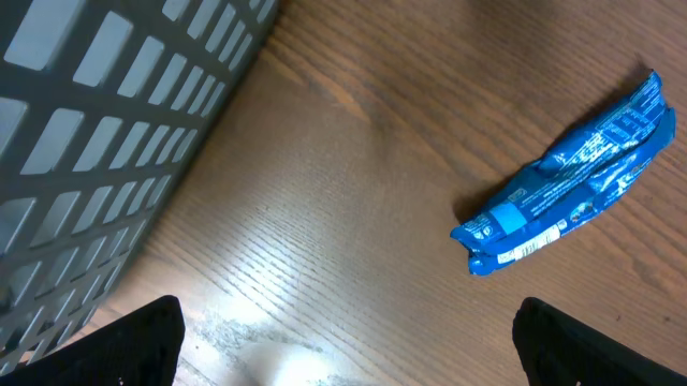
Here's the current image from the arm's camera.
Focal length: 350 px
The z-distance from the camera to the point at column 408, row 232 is 0.285 meters.
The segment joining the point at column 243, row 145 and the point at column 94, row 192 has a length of 0.133 meters.
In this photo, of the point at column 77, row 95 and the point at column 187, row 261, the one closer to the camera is the point at column 77, row 95.
